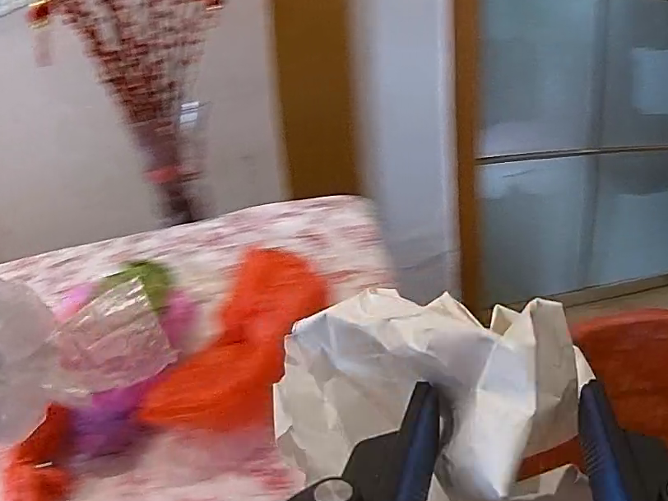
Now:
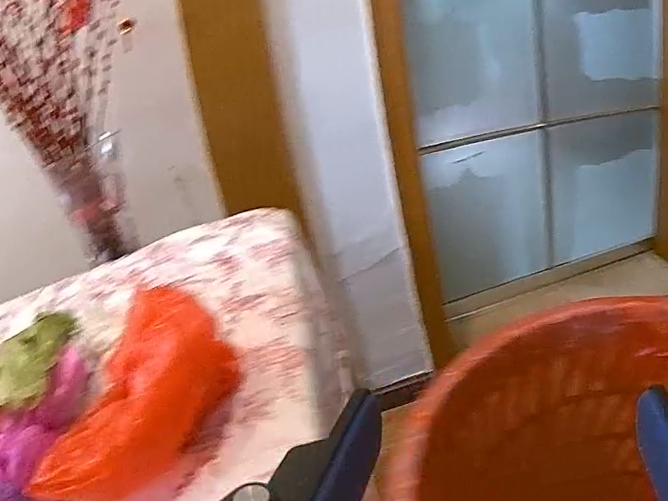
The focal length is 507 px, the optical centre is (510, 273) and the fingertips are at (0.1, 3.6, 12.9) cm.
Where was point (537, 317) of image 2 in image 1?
[601, 319]
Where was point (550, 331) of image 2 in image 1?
[613, 331]
